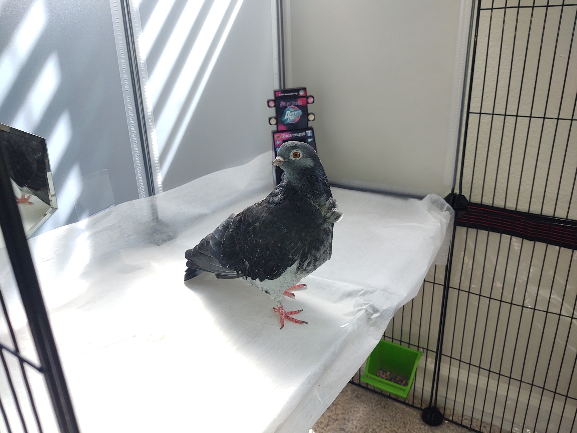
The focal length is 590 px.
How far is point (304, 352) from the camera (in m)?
0.66
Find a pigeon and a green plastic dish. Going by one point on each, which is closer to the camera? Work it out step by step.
Pigeon: pixel (275, 231), depth ≈ 68.5 cm
Green plastic dish: pixel (392, 365), depth ≈ 113.8 cm
Depths: 68.5 < 113.8
Closer to the camera: pigeon
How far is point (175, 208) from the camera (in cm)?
93.5
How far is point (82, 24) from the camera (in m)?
0.76
